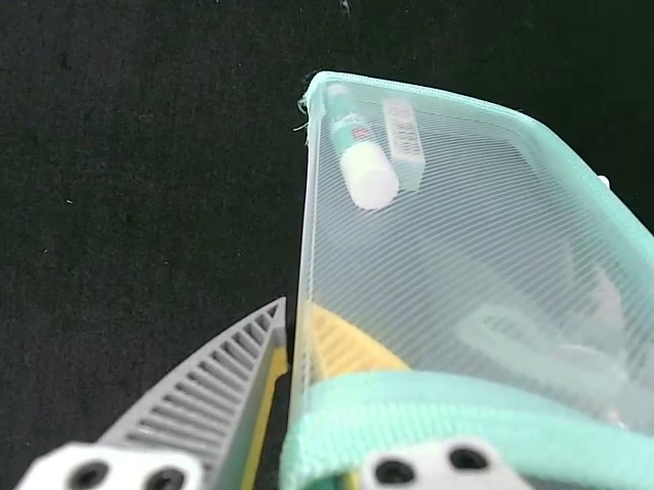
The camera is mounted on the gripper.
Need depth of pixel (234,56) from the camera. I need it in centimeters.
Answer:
about 23.9 cm
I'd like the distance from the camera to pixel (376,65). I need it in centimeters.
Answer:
about 24.5 cm
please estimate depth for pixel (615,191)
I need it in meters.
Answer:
about 0.257 m
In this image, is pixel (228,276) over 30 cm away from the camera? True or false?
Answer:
false
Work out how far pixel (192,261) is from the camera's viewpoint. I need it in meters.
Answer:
about 0.240 m
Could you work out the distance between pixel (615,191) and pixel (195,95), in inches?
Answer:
about 9.1 in
